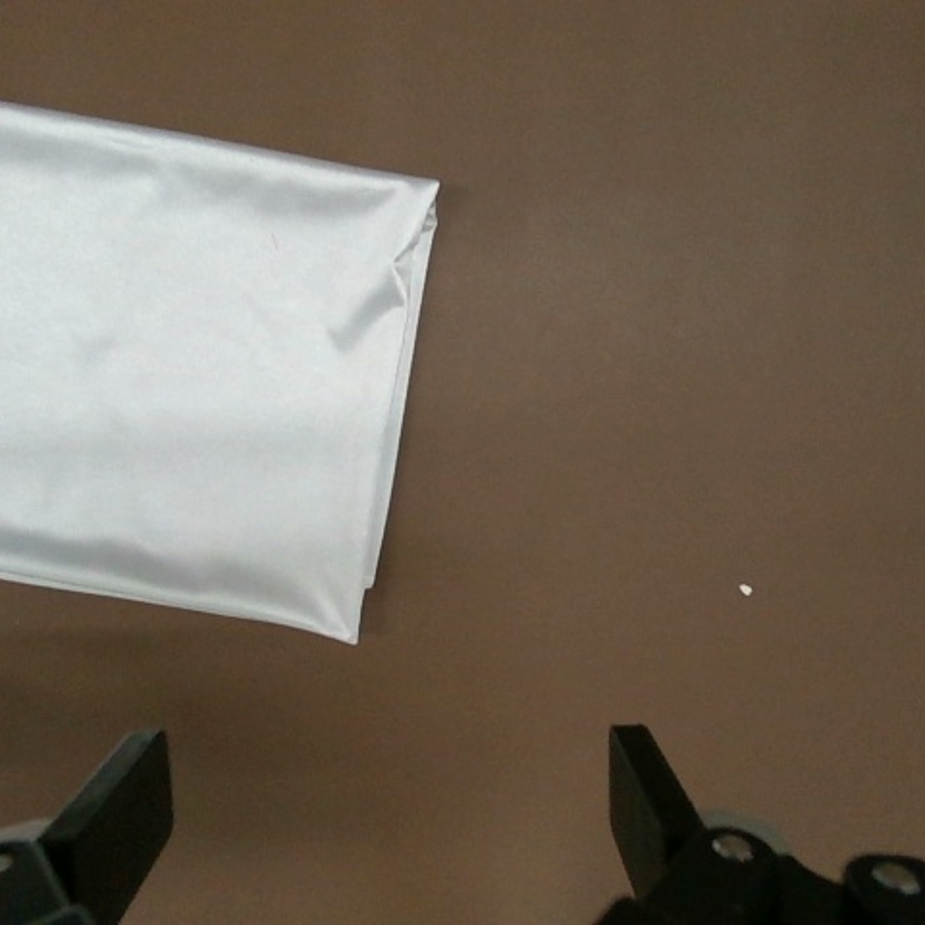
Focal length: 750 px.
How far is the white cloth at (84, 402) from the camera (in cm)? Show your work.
Actual span ≈ 34.3 cm
Endpoints: (53, 584), (132, 128)
Span in pixels = √((132 − 53)² + (584 − 128)²) = 463 px
Distance = focal length × actual span ÷ span in pixels = 750 × 34.3 ÷ 463 = 55.6 cm
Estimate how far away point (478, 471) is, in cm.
57.1
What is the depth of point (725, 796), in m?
0.61
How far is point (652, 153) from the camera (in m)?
0.54
